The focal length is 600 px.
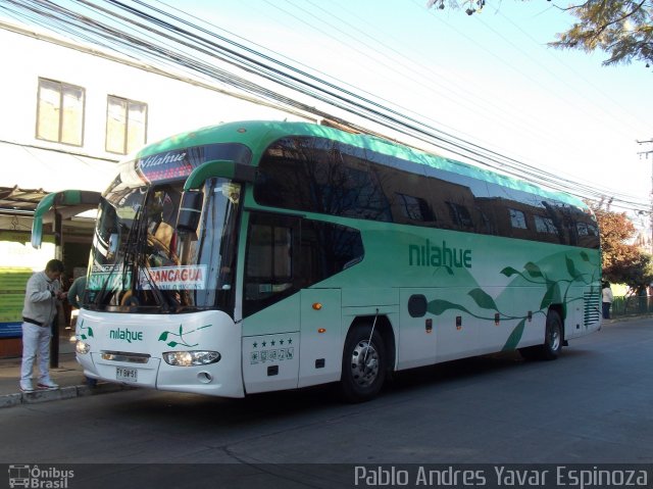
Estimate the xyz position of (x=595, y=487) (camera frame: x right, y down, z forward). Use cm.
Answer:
(236, 213, 527)

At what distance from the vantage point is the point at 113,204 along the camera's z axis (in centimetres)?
772

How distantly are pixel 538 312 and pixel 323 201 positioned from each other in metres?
7.12

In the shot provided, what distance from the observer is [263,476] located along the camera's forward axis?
5320 millimetres

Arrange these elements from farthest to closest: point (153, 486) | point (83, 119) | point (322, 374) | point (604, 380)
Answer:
1. point (83, 119)
2. point (604, 380)
3. point (322, 374)
4. point (153, 486)

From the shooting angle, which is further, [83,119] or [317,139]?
[83,119]

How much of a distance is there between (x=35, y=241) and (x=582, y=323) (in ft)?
41.5

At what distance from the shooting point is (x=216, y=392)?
652 cm

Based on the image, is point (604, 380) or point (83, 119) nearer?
point (604, 380)

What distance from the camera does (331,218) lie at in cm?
809

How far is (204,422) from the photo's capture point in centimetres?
734

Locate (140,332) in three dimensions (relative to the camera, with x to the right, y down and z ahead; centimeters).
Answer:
(-210, 99, 678)

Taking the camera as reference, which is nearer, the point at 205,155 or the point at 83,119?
the point at 205,155

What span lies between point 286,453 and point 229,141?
3.61 metres

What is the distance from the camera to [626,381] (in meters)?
10.7

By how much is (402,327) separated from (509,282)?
3778 mm

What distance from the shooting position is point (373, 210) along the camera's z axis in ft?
29.0

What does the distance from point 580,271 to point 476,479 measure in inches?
426

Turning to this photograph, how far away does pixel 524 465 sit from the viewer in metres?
5.75

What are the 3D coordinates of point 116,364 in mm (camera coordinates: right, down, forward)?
(-2441, 1402, 7000)

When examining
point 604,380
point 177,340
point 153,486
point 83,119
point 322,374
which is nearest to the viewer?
point 153,486

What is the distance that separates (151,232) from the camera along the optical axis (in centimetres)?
710

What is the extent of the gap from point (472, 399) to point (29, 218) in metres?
9.29
